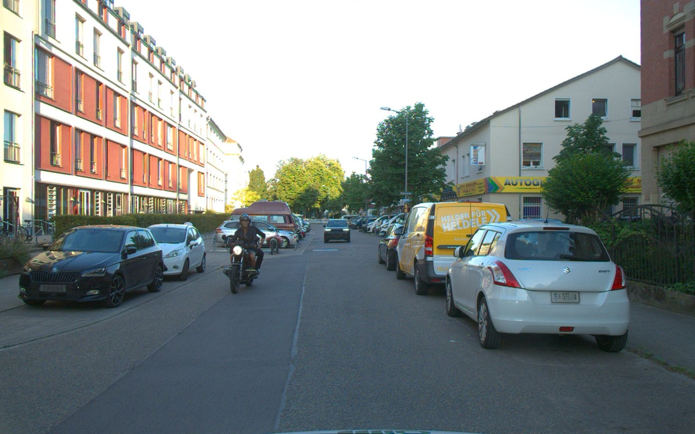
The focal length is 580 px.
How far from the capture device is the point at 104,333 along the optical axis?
8606 mm

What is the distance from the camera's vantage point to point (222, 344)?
7.17m

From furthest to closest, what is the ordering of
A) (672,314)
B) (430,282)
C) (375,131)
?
(375,131), (430,282), (672,314)

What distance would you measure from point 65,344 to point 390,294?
245 inches

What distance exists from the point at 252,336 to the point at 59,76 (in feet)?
104

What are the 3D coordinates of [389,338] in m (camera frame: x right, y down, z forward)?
(0.46, 1.52, 7.45)

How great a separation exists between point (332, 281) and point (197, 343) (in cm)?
721

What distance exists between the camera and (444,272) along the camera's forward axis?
37.2ft

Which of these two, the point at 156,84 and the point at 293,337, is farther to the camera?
the point at 156,84

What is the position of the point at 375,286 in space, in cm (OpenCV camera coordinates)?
(50, 160, 1334)

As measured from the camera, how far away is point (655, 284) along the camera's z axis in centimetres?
1007

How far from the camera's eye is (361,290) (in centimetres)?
1255

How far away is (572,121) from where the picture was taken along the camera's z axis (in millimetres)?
39855

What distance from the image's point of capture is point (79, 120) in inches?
1429

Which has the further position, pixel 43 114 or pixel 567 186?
pixel 43 114

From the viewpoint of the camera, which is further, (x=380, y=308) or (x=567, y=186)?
(x=567, y=186)

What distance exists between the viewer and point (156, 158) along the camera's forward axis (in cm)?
5283

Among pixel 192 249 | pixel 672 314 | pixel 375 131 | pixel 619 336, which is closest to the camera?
pixel 619 336

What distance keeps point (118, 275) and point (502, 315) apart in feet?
25.2

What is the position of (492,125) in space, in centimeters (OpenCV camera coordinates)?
(942, -567, 3960)

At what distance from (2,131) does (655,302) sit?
1112 inches

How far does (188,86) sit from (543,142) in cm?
4040

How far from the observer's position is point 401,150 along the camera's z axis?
1635 inches
